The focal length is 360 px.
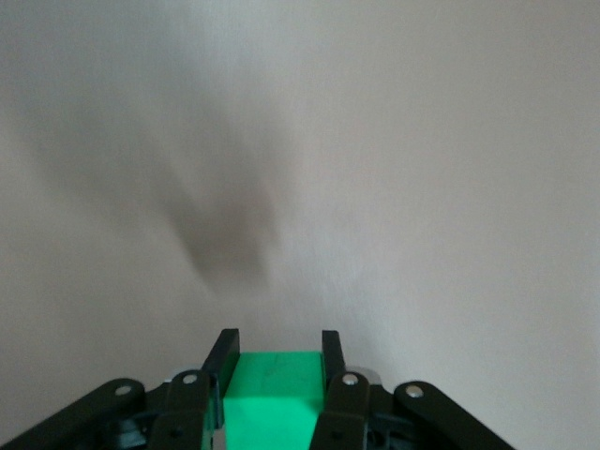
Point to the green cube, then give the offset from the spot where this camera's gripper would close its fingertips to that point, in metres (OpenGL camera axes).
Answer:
(277, 393), offset (0.001, 0.003, 0.033)

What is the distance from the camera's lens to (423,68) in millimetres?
211

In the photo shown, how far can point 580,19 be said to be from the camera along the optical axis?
0.214 meters

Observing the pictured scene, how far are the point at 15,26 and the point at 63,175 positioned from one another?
7.6cm

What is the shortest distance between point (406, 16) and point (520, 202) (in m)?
0.139

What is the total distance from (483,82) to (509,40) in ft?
0.087

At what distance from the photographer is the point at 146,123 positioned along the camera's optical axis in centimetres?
20.2

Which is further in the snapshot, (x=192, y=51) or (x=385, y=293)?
(x=385, y=293)

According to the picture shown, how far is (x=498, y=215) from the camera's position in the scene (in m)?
0.241

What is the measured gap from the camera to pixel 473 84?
21.6 cm

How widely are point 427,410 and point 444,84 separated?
0.184 metres

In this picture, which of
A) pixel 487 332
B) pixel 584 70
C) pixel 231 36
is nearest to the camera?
pixel 231 36

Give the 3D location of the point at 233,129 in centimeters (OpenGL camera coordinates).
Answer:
(-3.9, 5.7, -20.8)

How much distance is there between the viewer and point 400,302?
250 millimetres

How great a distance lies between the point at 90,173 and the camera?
0.673ft

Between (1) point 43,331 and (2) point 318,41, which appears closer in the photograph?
(2) point 318,41

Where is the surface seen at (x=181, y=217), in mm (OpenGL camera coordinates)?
(-73, 7, -218)

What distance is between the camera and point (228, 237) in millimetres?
224
